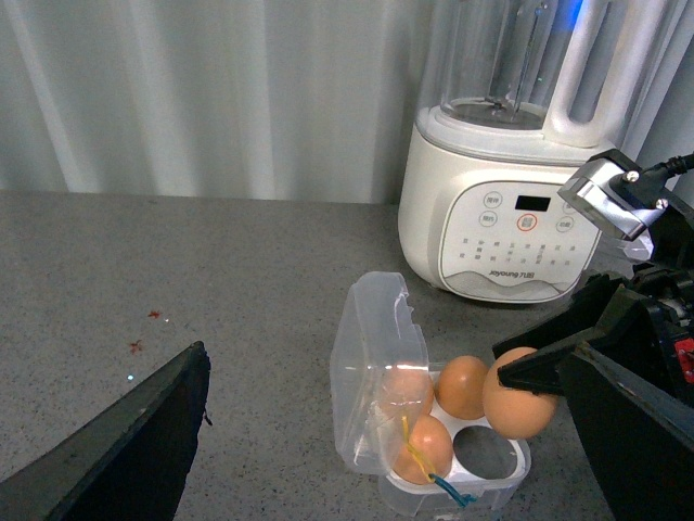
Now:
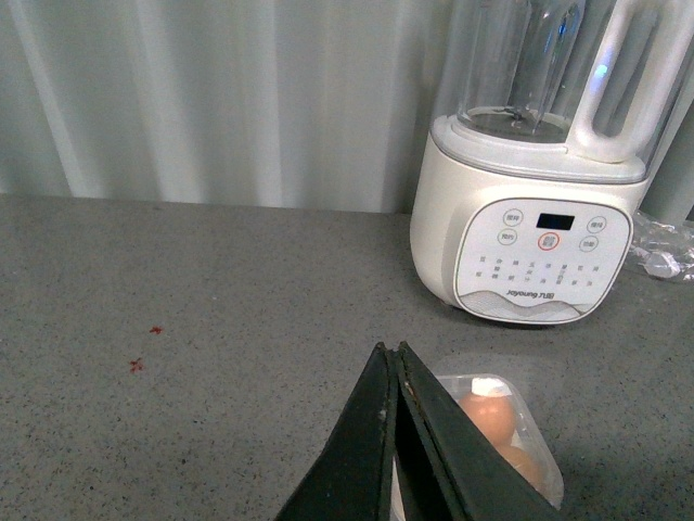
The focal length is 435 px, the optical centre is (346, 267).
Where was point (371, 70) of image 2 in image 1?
[358, 64]
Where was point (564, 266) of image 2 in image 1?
[542, 246]
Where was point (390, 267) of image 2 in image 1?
[380, 254]
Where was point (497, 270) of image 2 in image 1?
[479, 251]
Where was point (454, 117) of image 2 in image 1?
[438, 108]
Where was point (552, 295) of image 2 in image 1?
[532, 275]
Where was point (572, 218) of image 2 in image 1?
[548, 200]
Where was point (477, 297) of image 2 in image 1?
[461, 278]
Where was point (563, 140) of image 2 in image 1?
[540, 127]
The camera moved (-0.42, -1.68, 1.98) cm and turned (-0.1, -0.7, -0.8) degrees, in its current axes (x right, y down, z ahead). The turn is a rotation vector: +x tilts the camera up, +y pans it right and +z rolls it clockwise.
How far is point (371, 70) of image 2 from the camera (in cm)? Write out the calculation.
In image 1: (358, 64)
Lens distortion: small
Without the rotation = (358, 64) rotated by (0.1, 0.7, 0.8) degrees = (366, 63)
Shift in y = 63 - 70 = -7 px, too small to triangulate
Depth: about 55.4 cm
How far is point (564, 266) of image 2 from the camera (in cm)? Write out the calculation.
In image 1: (542, 246)
Lens distortion: small
Without the rotation = (542, 246) rotated by (0.1, 0.7, 0.8) degrees = (549, 248)
Shift in y = 248 - 266 = -18 px
Pixels from centre = 248 - 267 = -19 px
Depth = (focal length * move down - pixels from centre * move ahead) / shift = (435 * (-1.68) - (-19) * 1.98) / (-18) = (-730.8 - (-37.62)) / (-18) = -693.18 / (-18) = 38.5 cm
